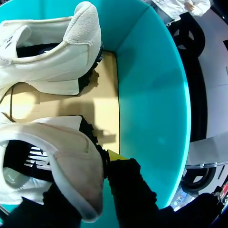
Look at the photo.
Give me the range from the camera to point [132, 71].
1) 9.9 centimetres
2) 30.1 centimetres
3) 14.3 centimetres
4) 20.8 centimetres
3) 14.3 centimetres

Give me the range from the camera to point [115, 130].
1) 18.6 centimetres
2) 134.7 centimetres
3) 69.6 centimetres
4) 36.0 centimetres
1) 18.6 centimetres

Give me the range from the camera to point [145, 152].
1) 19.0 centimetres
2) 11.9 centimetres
2) 11.9 centimetres

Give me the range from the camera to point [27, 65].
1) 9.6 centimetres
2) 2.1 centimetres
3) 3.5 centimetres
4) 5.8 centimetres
4) 5.8 centimetres

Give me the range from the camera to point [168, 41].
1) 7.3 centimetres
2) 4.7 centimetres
1) 7.3 centimetres

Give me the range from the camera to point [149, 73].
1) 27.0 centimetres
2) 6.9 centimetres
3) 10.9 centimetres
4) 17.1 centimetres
3) 10.9 centimetres

